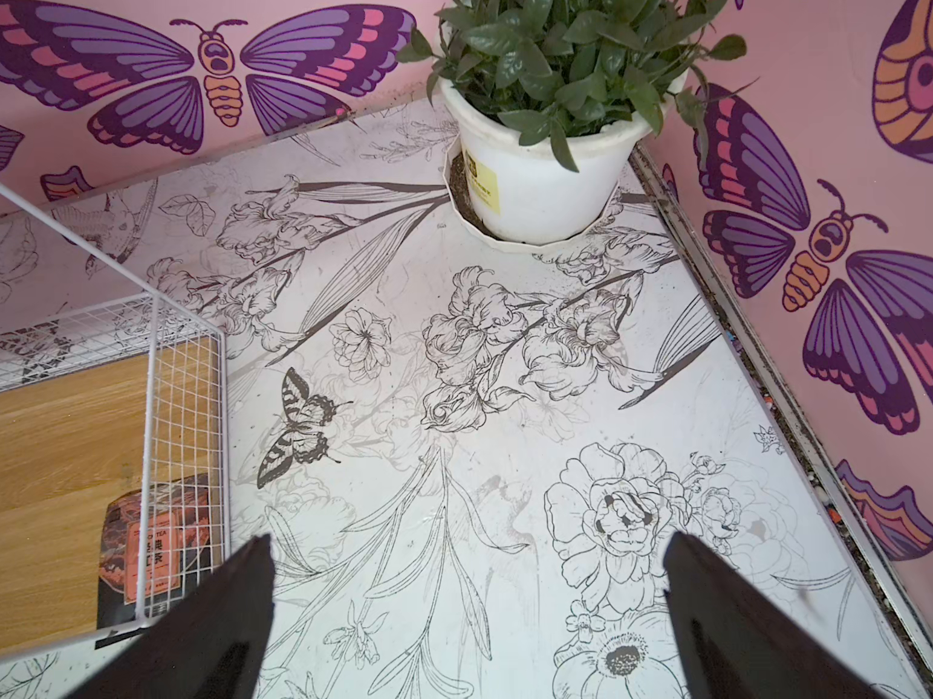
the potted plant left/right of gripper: right
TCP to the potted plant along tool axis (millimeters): 180
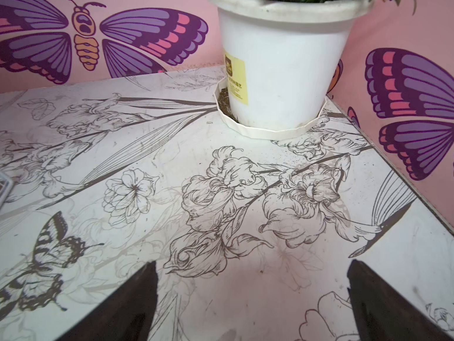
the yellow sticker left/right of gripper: left
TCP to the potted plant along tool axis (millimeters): 123
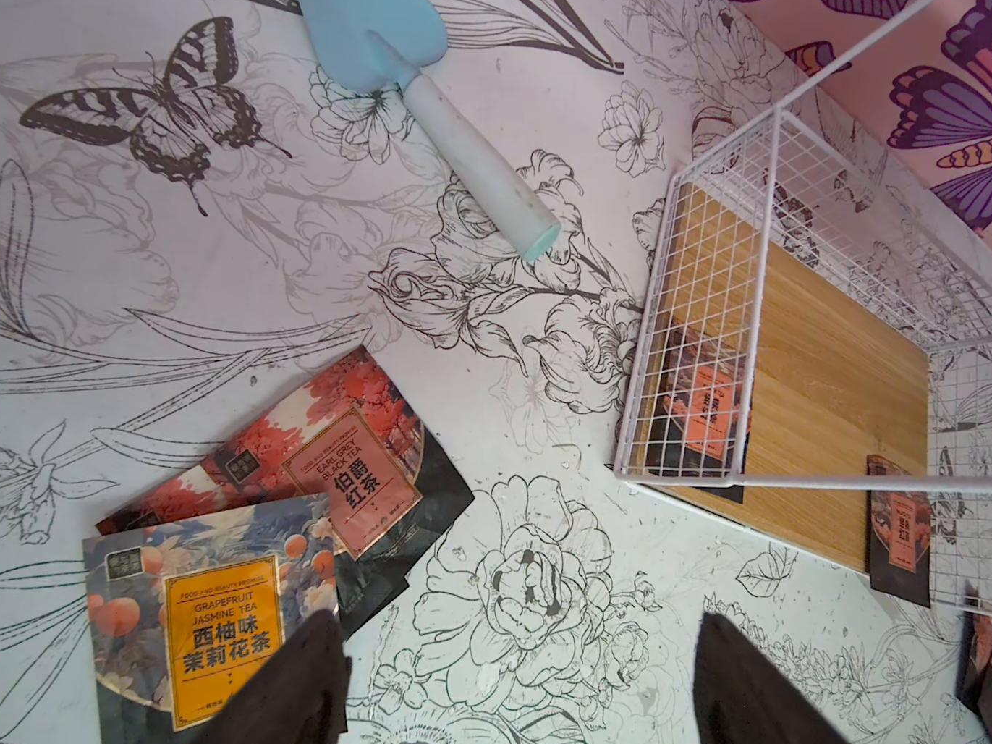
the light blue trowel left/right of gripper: left
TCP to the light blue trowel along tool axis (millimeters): 237
